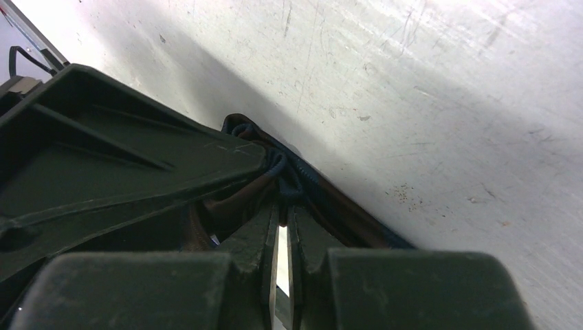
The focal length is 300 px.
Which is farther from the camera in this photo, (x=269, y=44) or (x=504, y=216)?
(x=269, y=44)

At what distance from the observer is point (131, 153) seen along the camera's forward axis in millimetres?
108

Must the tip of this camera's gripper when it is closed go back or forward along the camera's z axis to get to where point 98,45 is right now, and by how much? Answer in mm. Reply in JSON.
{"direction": "forward", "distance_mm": 95}

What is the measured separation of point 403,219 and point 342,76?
0.054 m

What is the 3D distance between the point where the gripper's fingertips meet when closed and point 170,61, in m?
0.098

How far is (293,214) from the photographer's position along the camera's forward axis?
0.113 m

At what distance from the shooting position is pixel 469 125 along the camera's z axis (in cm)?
6.7

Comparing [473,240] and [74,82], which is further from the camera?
[74,82]

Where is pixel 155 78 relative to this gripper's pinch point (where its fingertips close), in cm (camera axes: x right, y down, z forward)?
(-8.5, -7.5, 4.7)

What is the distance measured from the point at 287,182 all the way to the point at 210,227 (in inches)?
1.53

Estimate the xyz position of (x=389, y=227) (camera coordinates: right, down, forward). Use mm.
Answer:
(38, 24, 113)

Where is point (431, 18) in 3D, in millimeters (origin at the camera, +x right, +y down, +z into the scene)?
(29, -30, 60)

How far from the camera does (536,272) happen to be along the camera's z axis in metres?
0.078

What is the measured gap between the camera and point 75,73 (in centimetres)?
11.2

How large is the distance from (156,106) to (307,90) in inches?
2.49

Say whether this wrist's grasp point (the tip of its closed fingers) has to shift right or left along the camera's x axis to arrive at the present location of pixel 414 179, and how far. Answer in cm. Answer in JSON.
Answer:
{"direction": "right", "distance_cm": 4.0}

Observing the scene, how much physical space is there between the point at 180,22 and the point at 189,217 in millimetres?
86

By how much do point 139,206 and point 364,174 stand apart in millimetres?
78

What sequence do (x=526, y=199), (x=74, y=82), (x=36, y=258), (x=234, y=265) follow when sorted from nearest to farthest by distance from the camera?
1. (x=234, y=265)
2. (x=526, y=199)
3. (x=36, y=258)
4. (x=74, y=82)

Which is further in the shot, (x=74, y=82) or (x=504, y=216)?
(x=74, y=82)

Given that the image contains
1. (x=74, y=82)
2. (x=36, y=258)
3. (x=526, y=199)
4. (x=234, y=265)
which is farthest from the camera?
(x=74, y=82)

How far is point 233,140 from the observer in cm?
13.0

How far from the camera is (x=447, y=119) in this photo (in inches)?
2.77

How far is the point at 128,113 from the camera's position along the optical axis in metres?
0.122

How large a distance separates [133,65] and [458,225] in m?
0.222

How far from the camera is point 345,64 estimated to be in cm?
8.2

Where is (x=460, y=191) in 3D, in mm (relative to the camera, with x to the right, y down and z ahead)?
(46, 7, 80)
